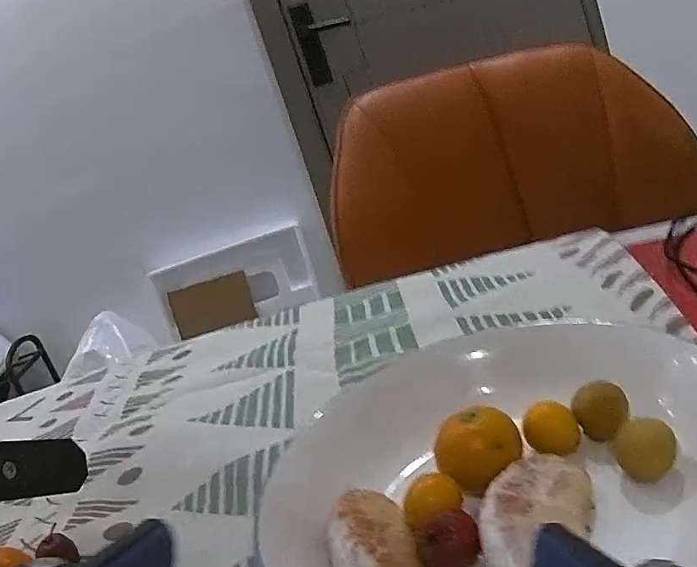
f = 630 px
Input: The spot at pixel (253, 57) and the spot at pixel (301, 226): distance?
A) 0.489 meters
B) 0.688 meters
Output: A) 0.489 meters
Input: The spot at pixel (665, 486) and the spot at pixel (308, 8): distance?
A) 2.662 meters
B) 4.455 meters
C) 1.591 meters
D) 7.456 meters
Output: C) 1.591 meters
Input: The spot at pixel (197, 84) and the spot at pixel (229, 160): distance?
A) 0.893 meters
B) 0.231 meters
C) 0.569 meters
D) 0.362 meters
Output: B) 0.231 meters
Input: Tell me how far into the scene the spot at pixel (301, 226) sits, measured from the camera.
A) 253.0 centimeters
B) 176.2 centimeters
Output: B) 176.2 centimeters
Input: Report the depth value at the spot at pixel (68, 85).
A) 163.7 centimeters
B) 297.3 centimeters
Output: A) 163.7 centimeters
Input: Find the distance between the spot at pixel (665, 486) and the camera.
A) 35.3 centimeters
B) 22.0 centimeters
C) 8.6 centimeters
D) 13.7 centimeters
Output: B) 22.0 centimeters
